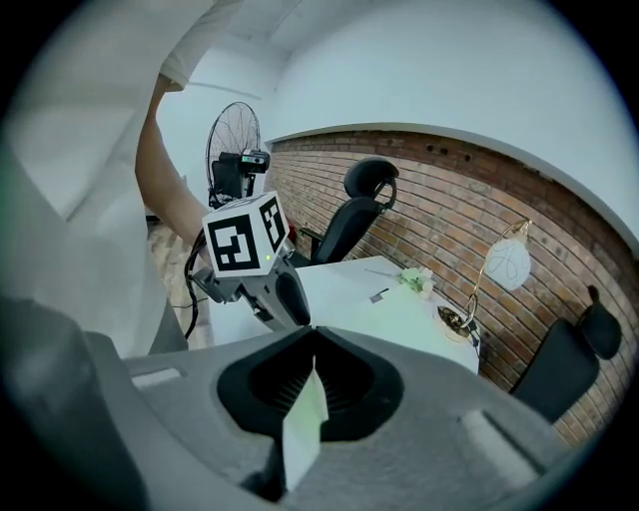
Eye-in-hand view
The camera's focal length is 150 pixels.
(1) distance from camera to the spot at pixel (449, 268)? (in millimeters) Roughly is fine. Answer in JSON.
Solution: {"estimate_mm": 547}
(2) Range to the spot at pixel (443, 335)? (in millimeters) Roughly is fine. Answer in JSON.
Solution: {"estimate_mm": 339}
(3) If you stretched a string from the spot at pixel (353, 134) straight to the spot at pixel (449, 268), how long would it be? (in millimeters) Roughly is fine. Answer in JSON.
Solution: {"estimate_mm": 1038}
(4) the spot at pixel (265, 225) vs the spot at pixel (188, 163), which is further away
Answer in JSON.
Solution: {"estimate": "spot at pixel (188, 163)"}
(5) I want to know how far the spot at pixel (353, 134) is from the camera. (in millimeters) Roughly is fine. Answer in JSON.
Solution: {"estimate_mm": 899}
(6) Say the depth of the spot at pixel (275, 248). (in millimeters) Roughly is fine. Answer in JSON.
Solution: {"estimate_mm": 153}
